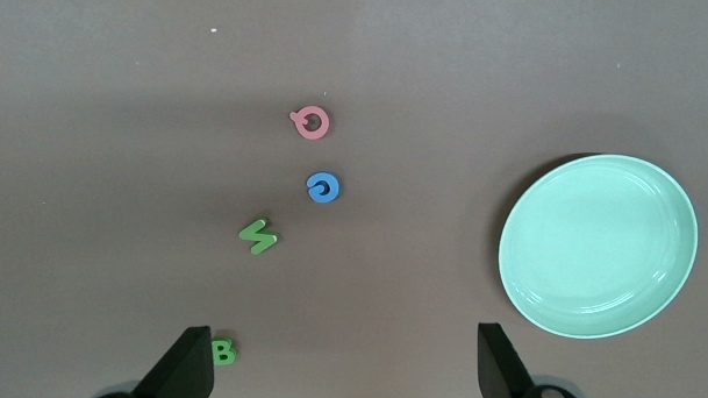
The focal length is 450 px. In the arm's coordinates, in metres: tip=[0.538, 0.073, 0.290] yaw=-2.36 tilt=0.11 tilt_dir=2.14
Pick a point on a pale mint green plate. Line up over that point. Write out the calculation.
Pale mint green plate: pixel (598, 248)
Spot straight below the gripper: (367, 161)
Offset right in the image ≈ 0.239 m
Offset up in the image ≈ -0.095 m
Image right, in the arm's axes = (cos(yaw), sin(yaw)) = (cos(-2.36), sin(-2.36)) = (-0.710, -0.704)
Image up, in the arm's axes = (-sin(yaw), cos(yaw)) = (0.704, -0.710)
Move = offset right × image right + offset up × image up = 0.239 × (-0.710, -0.704) + (-0.095) × (0.704, -0.710) = (-0.237, -0.101) m
New position = tip + move = (0.538, 0.073) + (-0.237, -0.101) = (0.301, -0.028) m
Length of the move = √((-0.237)² + (-0.101)²) = 0.258 m
Lined up before moving (within 0.02 m)? 0.258 ≥ 0.02, so no
